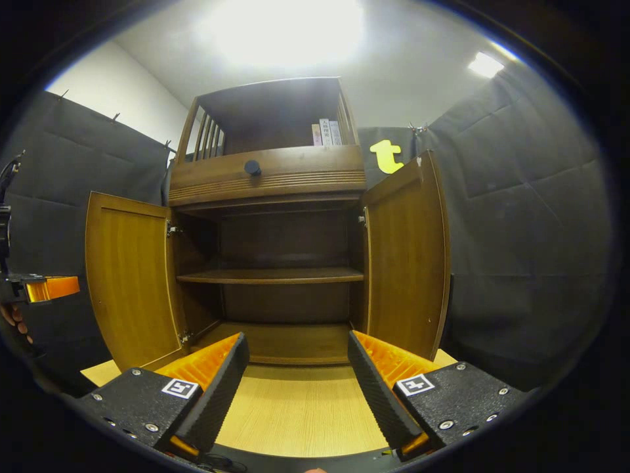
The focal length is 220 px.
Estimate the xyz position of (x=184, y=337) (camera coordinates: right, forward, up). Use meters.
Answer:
(-0.362, 0.442, -0.325)

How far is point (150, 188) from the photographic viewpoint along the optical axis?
871 millimetres

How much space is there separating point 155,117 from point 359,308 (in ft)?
6.290

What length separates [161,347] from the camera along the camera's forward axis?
34.1 centimetres

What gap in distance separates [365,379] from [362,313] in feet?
1.562

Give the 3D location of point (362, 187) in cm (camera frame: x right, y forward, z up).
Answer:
(11.8, 49.4, 13.6)

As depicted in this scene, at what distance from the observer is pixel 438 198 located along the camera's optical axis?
0.234 m

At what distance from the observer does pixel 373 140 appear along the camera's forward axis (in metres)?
1.290

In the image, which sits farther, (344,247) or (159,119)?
(159,119)

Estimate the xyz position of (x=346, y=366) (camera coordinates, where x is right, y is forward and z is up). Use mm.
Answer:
(117, 581, -493)

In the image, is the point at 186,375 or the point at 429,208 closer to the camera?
the point at 186,375

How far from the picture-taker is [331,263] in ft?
2.571

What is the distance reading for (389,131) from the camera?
1.285 metres

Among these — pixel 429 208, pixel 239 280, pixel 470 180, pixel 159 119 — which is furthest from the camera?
pixel 159 119

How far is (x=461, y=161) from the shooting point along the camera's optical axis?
2.656ft

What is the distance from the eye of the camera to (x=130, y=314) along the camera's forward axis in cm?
27.8

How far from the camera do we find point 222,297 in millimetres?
775

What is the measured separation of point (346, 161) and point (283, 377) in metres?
0.732

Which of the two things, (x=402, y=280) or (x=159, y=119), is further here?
(x=159, y=119)

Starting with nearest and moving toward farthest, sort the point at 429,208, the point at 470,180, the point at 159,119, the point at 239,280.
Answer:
the point at 429,208 → the point at 239,280 → the point at 470,180 → the point at 159,119

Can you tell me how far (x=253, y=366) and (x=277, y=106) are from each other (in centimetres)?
110.8

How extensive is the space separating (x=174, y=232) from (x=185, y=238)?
0.202ft

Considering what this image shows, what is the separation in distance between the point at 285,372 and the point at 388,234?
0.564 metres
